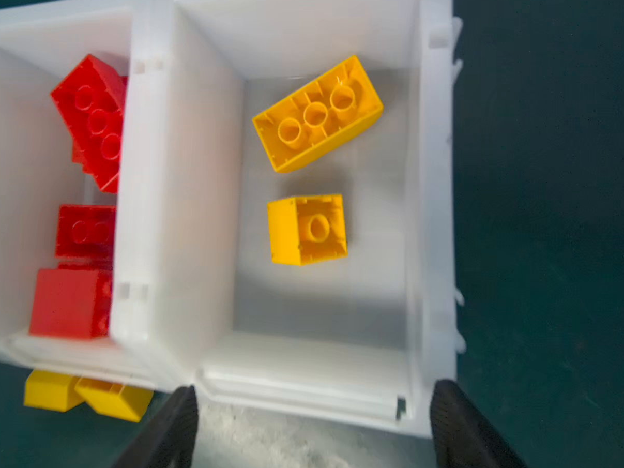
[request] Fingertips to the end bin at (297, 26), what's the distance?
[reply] 14.3 cm
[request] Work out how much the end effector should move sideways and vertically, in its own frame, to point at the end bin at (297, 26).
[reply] right 0.1 cm; up 8.5 cm
